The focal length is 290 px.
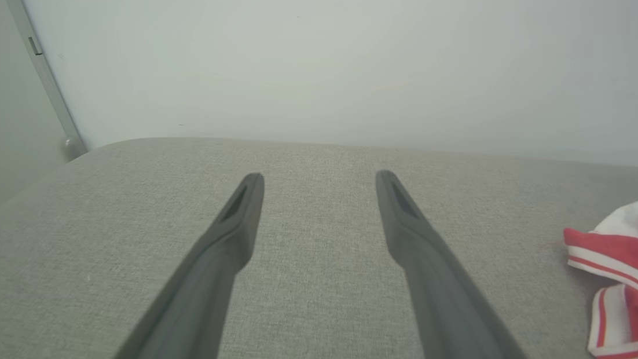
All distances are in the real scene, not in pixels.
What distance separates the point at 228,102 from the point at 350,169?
0.371 m

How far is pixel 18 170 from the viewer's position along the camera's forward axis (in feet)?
1.849

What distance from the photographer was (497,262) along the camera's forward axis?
0.229 m

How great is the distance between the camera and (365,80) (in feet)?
1.764

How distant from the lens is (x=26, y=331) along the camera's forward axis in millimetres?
189

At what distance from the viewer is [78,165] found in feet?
1.243

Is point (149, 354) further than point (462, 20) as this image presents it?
No

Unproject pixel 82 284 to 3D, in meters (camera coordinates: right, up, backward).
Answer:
(-0.179, -0.079, -0.219)

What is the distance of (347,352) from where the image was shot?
178 mm

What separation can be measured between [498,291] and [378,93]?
42.7cm

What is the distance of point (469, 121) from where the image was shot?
1.821ft

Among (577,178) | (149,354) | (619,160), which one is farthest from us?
(619,160)

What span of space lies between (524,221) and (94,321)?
1.205 feet

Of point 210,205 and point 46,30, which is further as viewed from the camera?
point 46,30

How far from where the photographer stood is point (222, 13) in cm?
50.4

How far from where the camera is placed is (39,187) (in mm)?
335

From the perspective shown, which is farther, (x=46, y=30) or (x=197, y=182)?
(x=46, y=30)

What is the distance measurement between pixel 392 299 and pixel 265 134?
1.630 feet

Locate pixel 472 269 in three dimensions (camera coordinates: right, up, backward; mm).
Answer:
(123, -72, -224)

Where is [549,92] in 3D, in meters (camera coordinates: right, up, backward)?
(0.444, 0.167, -0.502)

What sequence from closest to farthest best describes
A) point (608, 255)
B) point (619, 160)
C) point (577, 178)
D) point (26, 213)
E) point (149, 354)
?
point (149, 354) → point (608, 255) → point (26, 213) → point (577, 178) → point (619, 160)

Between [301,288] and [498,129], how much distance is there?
1.792 feet

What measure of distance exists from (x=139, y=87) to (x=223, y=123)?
192mm
